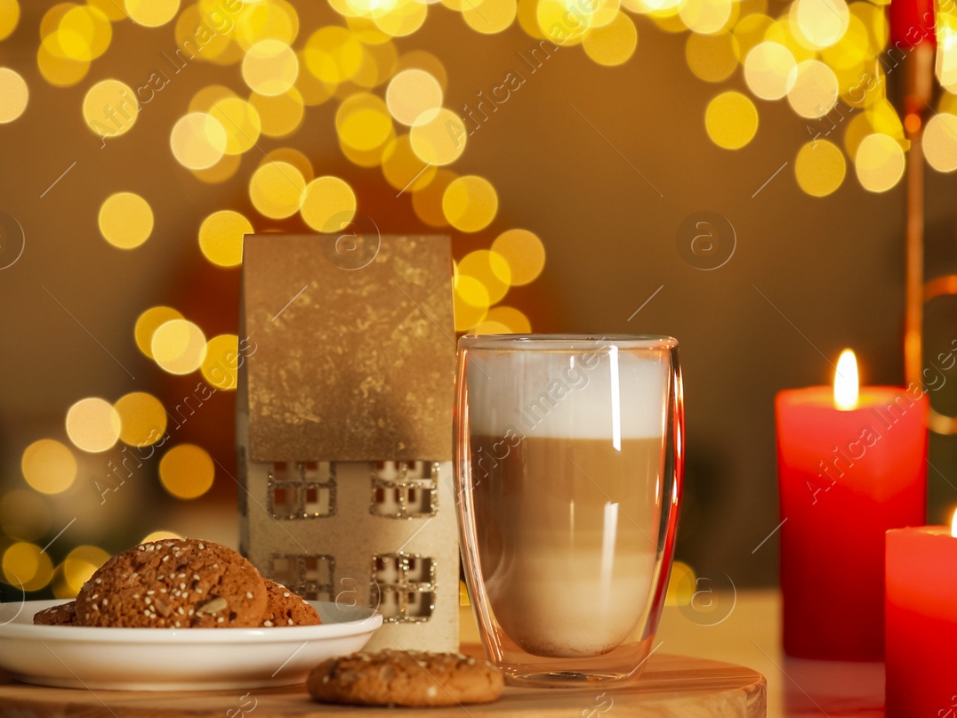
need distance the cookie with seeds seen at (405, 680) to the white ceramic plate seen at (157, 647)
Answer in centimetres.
Roughly 8.8 centimetres.

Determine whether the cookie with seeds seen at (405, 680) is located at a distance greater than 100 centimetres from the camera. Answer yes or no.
no

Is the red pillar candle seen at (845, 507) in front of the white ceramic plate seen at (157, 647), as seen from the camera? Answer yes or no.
no

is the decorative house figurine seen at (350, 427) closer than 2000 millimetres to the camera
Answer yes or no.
yes

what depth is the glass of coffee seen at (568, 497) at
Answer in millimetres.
Approximately 909 millimetres.

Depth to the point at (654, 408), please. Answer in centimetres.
I'd estimate 92.4 centimetres.

